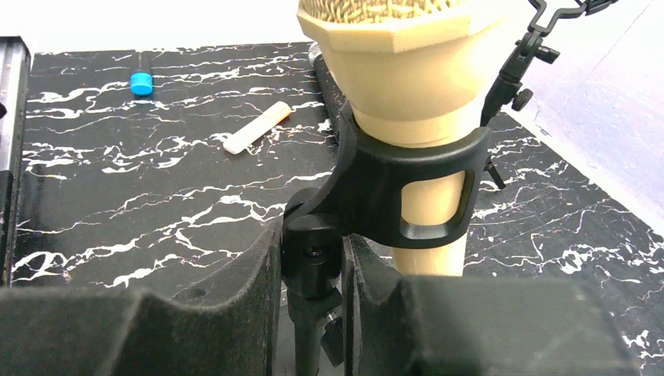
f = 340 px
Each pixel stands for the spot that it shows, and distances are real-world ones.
Pixel (121, 338) lies at a distance from pixel (493, 202) of about 46.5 cm.
Between pixel (571, 148) and pixel (513, 56), the one that comes first in depth is pixel (513, 56).
Pixel (121, 338) appears at a camera distance of 3.5 cm.
